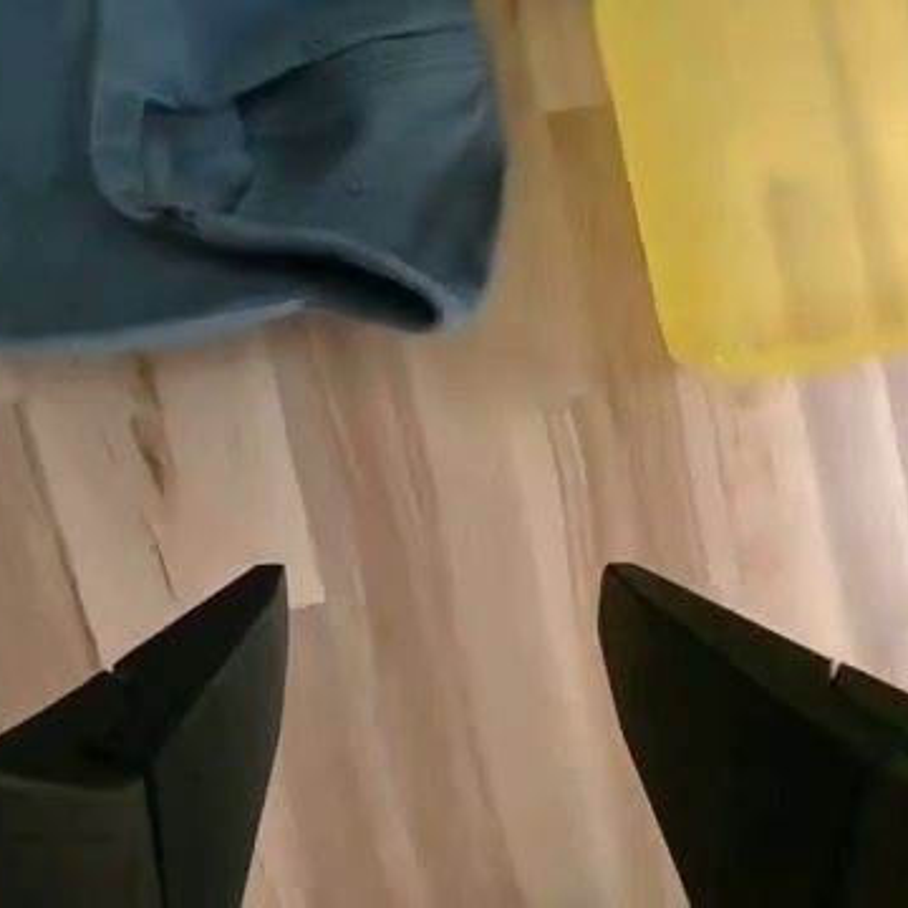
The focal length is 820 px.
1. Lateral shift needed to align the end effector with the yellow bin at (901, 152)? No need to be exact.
right 9 inches
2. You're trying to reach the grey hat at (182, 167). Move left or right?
left
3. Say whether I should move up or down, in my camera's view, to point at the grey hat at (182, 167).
up
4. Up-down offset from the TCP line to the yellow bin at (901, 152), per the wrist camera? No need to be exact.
up 2 inches
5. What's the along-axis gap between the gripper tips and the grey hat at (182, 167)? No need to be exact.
9 inches
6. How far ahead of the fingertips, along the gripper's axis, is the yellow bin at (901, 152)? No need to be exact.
12 inches
